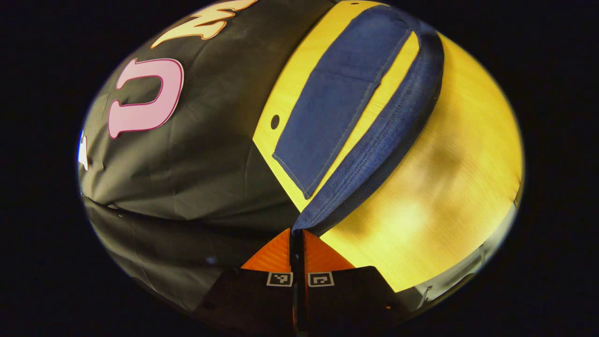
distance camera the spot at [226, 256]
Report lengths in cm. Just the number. 42.9
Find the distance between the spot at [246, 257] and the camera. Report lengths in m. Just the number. 0.459
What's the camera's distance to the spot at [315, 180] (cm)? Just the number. 32.3
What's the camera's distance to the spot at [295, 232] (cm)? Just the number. 14.1
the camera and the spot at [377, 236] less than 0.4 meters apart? yes
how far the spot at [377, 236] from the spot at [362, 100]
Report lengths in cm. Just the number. 27.2
